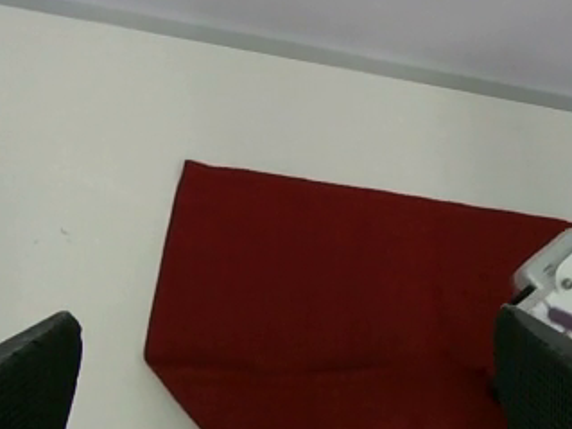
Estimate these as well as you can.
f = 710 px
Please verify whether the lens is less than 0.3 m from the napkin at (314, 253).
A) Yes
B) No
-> B
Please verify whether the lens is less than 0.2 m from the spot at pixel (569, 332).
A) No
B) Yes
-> A
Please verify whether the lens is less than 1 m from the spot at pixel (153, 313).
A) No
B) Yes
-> B
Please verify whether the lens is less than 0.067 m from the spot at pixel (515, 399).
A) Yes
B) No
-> B
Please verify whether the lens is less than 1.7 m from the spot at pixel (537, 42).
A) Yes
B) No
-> A
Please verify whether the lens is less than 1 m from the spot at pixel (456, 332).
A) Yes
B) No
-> A
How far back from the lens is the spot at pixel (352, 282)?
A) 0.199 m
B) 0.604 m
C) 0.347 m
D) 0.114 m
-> B
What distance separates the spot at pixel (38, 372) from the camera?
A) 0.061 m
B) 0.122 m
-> B
